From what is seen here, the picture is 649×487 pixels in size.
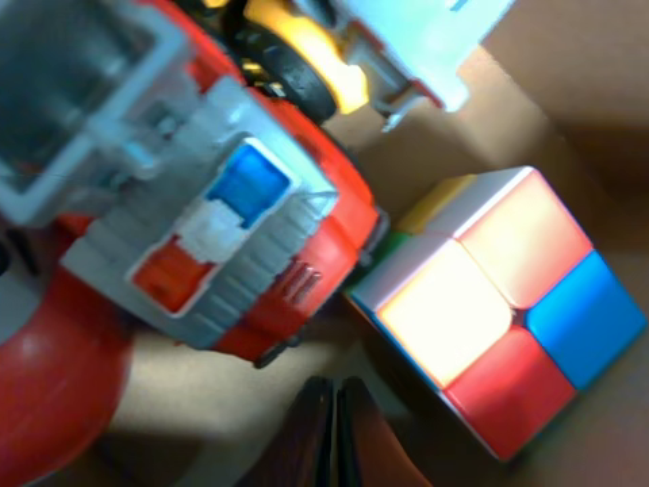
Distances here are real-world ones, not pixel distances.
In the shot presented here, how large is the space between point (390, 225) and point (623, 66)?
2.96 inches

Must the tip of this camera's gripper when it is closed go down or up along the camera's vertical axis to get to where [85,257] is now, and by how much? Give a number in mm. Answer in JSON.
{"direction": "up", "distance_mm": 32}

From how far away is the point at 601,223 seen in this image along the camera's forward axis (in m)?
0.151

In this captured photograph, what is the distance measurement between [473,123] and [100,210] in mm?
121

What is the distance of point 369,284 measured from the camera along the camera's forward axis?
0.352ft

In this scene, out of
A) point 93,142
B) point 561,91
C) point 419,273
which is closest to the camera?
point 93,142

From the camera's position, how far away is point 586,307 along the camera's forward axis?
103 mm

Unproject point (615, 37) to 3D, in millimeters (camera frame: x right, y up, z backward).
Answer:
(72, 51, -106)

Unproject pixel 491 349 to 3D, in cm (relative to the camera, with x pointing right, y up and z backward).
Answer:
(3.8, -2.4, -9.9)

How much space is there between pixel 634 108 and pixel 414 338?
9.1 cm

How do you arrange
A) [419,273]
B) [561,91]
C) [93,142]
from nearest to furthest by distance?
[93,142], [419,273], [561,91]

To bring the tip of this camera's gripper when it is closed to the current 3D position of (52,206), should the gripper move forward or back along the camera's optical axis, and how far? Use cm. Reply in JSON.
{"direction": "back", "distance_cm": 3.9}

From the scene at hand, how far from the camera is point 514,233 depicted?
0.097 meters

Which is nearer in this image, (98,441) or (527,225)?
(527,225)

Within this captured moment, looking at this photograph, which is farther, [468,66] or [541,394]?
[468,66]

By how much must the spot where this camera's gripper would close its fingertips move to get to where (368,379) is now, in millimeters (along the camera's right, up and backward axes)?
(14, -11, -51)

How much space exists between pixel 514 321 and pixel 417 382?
0.058 meters

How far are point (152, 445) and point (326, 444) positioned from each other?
9.6 centimetres

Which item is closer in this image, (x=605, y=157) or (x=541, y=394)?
(x=541, y=394)

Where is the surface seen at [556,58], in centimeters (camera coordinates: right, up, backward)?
(6.7, 5.3, -12.5)

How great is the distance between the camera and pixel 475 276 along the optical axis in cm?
9.7

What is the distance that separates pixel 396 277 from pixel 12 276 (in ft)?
0.248

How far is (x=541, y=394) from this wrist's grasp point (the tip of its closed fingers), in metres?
0.051

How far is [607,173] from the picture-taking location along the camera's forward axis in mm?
148

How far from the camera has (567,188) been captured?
5.96 inches

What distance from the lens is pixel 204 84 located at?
0.228ft

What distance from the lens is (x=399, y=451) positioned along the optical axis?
0.063 metres
